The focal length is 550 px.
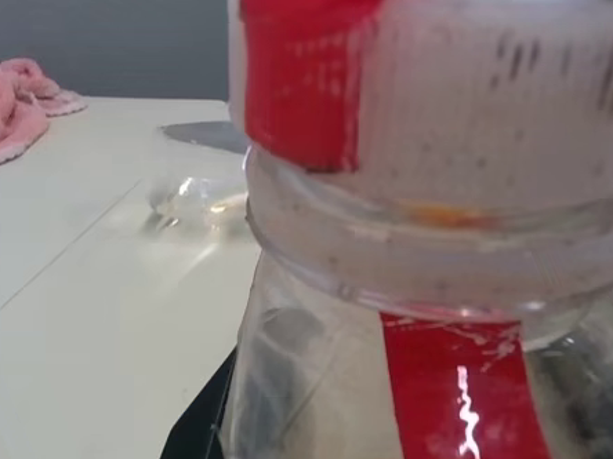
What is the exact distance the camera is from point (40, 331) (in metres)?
0.295

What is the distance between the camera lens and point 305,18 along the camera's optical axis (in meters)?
0.089

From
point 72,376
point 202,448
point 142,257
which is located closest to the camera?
point 202,448

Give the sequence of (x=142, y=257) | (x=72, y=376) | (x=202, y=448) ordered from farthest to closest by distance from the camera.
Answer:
(x=142, y=257)
(x=72, y=376)
(x=202, y=448)

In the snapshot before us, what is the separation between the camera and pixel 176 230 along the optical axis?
381mm

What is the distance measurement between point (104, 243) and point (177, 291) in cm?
8.6

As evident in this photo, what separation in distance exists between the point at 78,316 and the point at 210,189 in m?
0.121

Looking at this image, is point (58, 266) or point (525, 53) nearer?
point (525, 53)

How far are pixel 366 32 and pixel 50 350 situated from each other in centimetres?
25.6

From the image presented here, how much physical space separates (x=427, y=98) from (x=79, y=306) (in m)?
0.280

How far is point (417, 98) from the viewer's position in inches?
3.26

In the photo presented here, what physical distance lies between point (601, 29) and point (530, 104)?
25 millimetres

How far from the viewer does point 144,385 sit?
252mm

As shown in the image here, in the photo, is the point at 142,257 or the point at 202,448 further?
the point at 142,257

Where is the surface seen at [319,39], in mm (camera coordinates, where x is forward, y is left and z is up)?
(87, -2, 30)

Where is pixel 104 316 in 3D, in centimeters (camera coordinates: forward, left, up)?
(30.3, 10.9, -4.8)

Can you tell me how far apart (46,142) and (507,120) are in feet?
1.867

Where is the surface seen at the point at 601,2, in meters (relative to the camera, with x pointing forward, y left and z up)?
(0.091, -0.050, 0.039)

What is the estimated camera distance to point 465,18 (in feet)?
0.259

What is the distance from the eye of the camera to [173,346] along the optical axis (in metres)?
0.276

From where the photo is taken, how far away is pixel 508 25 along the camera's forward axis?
0.258ft

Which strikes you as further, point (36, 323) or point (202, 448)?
point (36, 323)

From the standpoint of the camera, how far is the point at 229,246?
36.0cm
